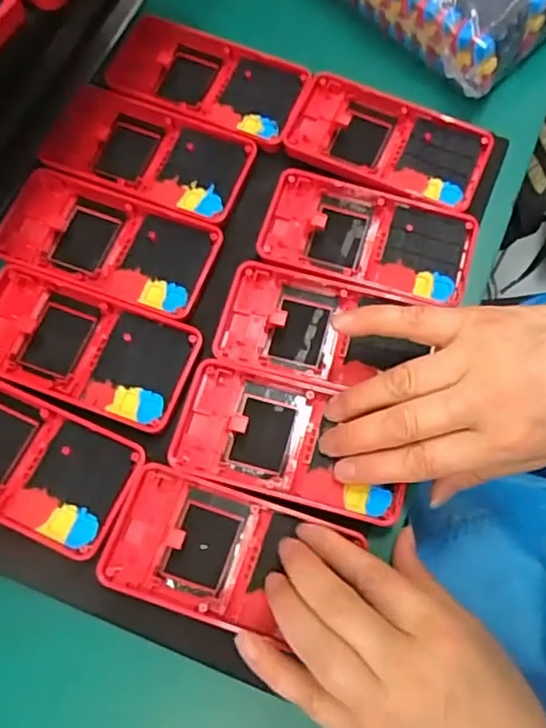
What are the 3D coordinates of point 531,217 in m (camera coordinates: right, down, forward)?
(0.277, -0.157, 0.616)

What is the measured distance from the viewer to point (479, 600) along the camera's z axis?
34.9cm

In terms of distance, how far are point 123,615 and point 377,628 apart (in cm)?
13.1

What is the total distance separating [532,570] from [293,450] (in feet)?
0.535

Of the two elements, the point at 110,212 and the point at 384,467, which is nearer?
the point at 384,467

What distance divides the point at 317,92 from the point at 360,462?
0.797 ft

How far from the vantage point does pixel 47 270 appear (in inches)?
14.17

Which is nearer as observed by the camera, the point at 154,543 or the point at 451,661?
the point at 451,661

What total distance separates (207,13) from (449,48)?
249 millimetres

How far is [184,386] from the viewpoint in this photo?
0.335 metres

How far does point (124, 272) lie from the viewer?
358 millimetres

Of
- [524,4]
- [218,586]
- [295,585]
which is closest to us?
[295,585]

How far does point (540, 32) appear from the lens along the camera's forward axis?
1.267ft

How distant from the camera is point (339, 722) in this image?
25.7cm

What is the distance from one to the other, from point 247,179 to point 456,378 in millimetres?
186

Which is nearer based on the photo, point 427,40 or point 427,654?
point 427,654

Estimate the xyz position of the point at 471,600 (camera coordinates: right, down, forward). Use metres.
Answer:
(0.117, 0.139, 0.350)

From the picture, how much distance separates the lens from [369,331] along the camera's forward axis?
0.954ft

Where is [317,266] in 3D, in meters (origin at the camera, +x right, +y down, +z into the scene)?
(0.027, -0.058, 0.353)

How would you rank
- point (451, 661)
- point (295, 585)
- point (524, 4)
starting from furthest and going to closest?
point (524, 4)
point (295, 585)
point (451, 661)

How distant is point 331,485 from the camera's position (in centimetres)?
31.2

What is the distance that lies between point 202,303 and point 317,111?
0.148m

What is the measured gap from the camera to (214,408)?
33.4 centimetres
